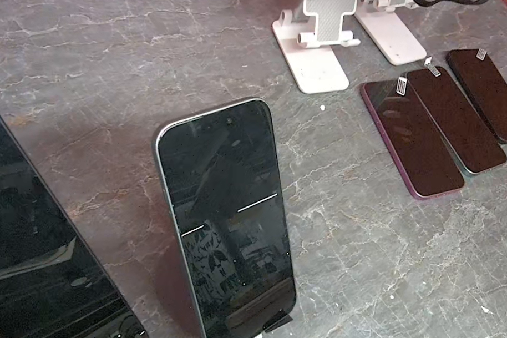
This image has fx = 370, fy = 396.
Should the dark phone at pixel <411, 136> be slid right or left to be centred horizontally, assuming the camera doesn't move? left
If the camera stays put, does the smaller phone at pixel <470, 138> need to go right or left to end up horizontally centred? left
